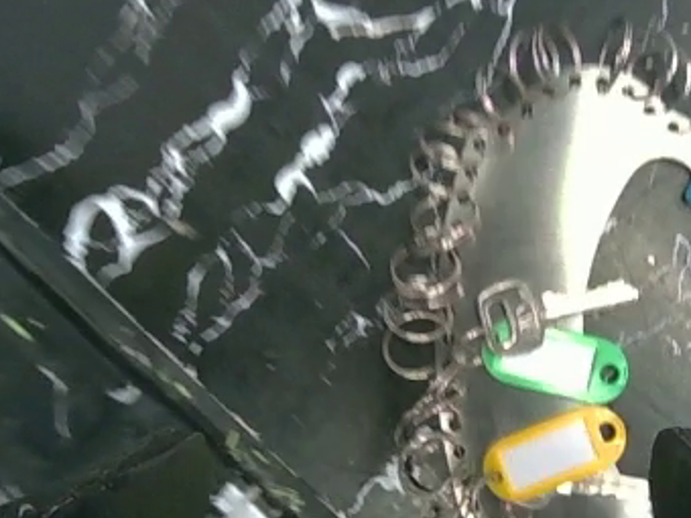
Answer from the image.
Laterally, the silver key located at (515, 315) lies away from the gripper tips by 1.3 inches to the right.
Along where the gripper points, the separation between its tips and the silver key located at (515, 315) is 3.8 inches.
